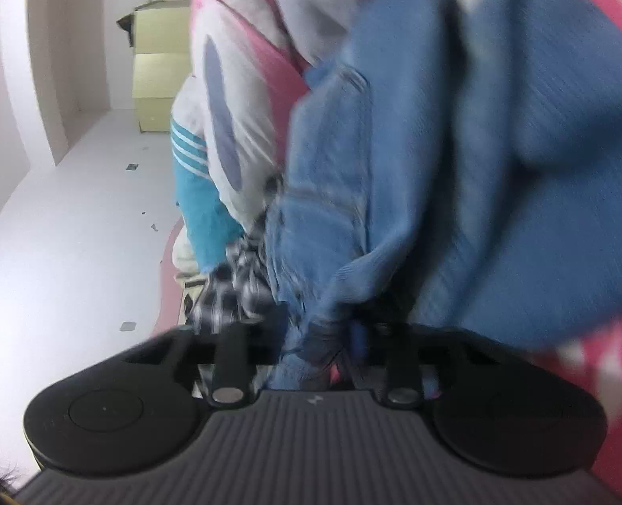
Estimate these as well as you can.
Prompt: Let me know the depth of the white wall at (71,233). Use metres. Return JSON.
Response: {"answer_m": 1.40}

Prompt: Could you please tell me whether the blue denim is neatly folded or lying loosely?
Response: The blue denim is lying loosely and looks bunched up.

Prompt: How far from the camera would you say point (298,53) is in metres? Return JSON.
Response: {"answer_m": 0.33}

Prompt: how far point (142,252) from the white wall at (71,233)
Use metres. Return JSON.
Response: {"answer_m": 0.55}

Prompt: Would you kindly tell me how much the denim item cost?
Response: I'm sorry, but the price of the denim item can't be told from the photo.

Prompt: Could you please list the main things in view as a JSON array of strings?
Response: ["blue denim fabric", "black-and-white checked cloth", "turquoise fabric with white stripes", "white and pink patterned fabric", "yellowish box-like object", "black gripper"]

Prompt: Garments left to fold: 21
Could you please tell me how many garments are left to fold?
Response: 21 garments

